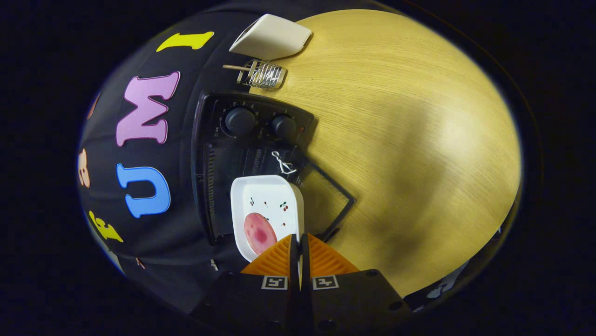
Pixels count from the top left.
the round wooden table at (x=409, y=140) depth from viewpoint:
16cm
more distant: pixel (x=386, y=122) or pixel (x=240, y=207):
pixel (x=240, y=207)
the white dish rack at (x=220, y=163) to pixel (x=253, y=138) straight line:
no white dish rack visible
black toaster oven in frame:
1
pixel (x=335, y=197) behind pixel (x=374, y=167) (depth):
5cm
